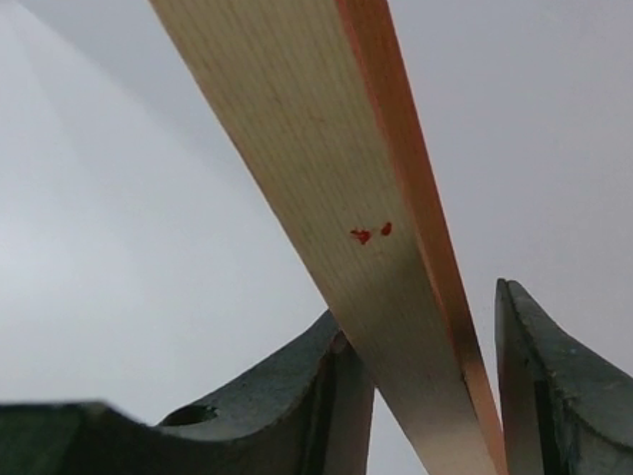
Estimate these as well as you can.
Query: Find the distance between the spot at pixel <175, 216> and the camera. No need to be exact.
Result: 673 mm
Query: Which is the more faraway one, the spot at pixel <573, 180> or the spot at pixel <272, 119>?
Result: The spot at pixel <573, 180>
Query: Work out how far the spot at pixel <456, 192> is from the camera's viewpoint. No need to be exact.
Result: 592 mm
